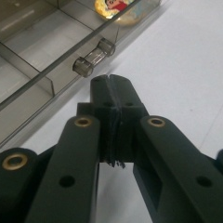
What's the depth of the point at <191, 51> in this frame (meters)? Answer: The depth is 0.174 meters.
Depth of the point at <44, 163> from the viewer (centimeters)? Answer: About 6.4 centimeters from the camera.
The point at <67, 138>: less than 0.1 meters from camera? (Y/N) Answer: Y
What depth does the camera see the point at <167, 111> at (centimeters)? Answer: Estimated at 14.0 centimeters.
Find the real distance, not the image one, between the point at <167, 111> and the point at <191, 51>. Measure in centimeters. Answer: roughly 6.7 centimeters
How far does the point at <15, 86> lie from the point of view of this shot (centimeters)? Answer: Estimated at 13.5 centimeters.
